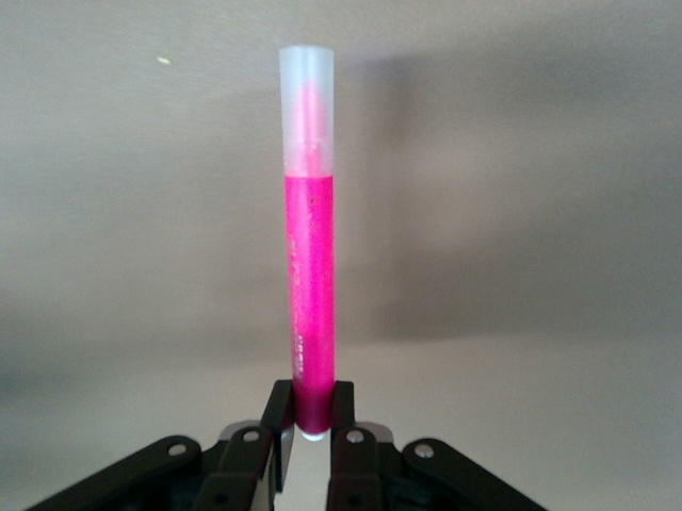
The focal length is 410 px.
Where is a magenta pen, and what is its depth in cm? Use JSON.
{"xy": [306, 66], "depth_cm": 11.1}
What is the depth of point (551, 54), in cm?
15.1
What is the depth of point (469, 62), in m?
0.155
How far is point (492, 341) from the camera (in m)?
0.208
